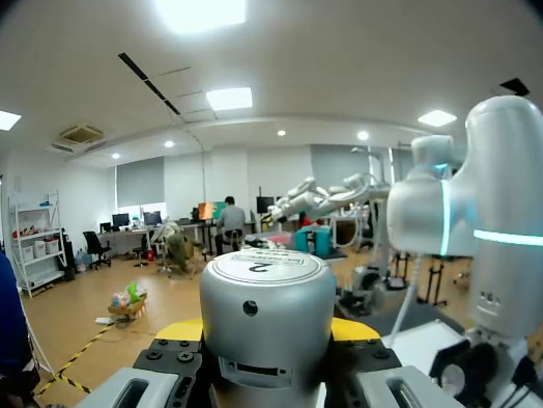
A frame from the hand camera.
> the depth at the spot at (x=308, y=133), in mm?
It's roughly 4381 mm from the lens.
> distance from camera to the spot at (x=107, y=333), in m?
It's 1.414 m away.
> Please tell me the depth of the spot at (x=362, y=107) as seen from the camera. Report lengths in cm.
The depth is 325.0 cm.
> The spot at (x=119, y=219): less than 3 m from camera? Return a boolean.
False
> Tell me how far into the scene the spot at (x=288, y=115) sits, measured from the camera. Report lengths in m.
The camera is 3.674 m from the spot at (x=288, y=115).
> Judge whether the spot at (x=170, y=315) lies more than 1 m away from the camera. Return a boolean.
True
